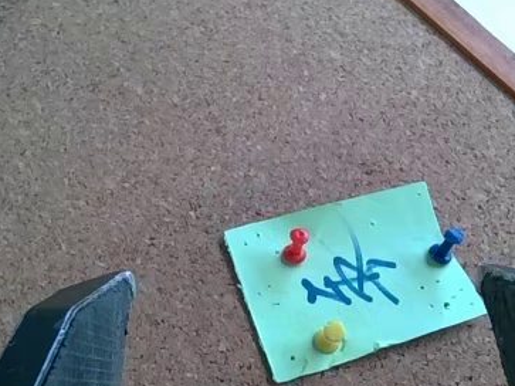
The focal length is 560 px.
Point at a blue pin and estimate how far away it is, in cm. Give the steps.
Location: (446, 247)
Endpoints: (434, 261), (462, 230)
Apparent size = sqrt((462 - 434)^2 + (261 - 230)^2) = 42 px
Real size ≈ 1.4 cm
Distance = focal length * real size / apparent size = 560 * 1.4 / 42 = 18.7 cm
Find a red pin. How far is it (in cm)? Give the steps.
Location: (295, 247)
Endpoints: (290, 264), (304, 230)
Apparent size = sqrt((304 - 290)^2 + (264 - 230)^2) = 37 px
Real size ≈ 1.2 cm
Distance = focal length * real size / apparent size = 560 * 1.2 / 37 = 18.2 cm
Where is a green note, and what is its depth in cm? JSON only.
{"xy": [356, 277], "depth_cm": 18.4}
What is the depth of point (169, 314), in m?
0.17
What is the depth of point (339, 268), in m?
0.18
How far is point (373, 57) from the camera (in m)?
0.23
